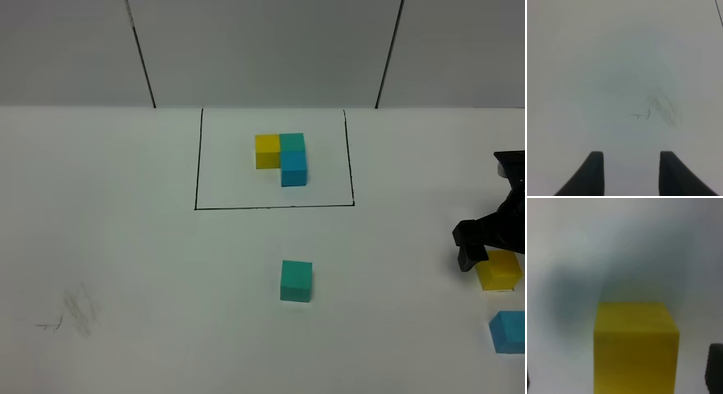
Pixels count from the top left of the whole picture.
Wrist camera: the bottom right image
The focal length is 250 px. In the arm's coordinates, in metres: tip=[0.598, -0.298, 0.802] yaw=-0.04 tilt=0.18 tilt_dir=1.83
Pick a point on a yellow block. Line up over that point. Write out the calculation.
Yellow block: at (636, 344)
Going straight down, the gripper lands at: (611, 358)
Gap right in the image ≈ 0.011 m
Gap up in the image ≈ 0.009 m
Image right, in the arm's axes = (cos(yaw), sin(yaw)) = (cos(-0.04), sin(-0.04)) = (0.999, -0.040)
Image up, in the arm's axes = (-sin(yaw), cos(yaw)) = (0.040, 0.999)
Move = gap right * image right + gap up * image up = 0.011 * (0.999, -0.040) + 0.009 * (0.040, 0.999) = (0.011, 0.009) m
Goal = tip + move = (0.598, -0.298) + (0.011, 0.009) = (0.609, -0.289) m
Length of the move = sqrt(0.011^2 + 0.009^2) = 0.014 m
Already lined up (within 0.02 m)? 0.014 < 0.02, so yes
